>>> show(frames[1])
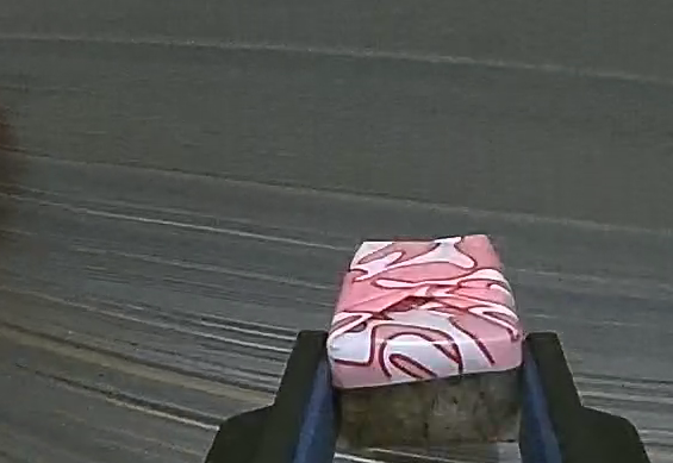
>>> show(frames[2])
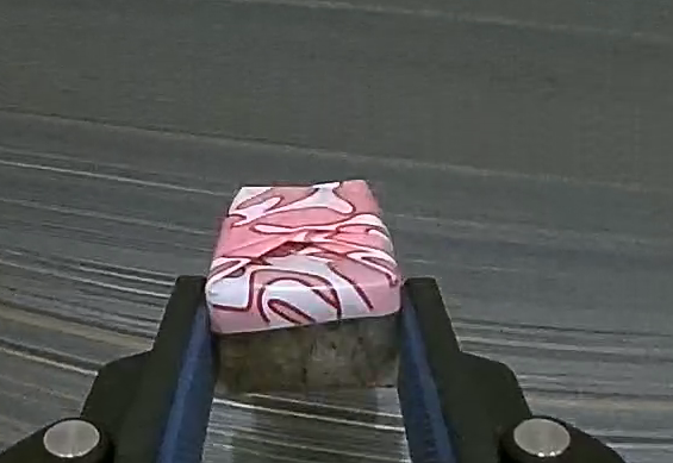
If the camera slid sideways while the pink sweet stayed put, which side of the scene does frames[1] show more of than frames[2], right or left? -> left
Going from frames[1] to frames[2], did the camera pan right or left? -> right
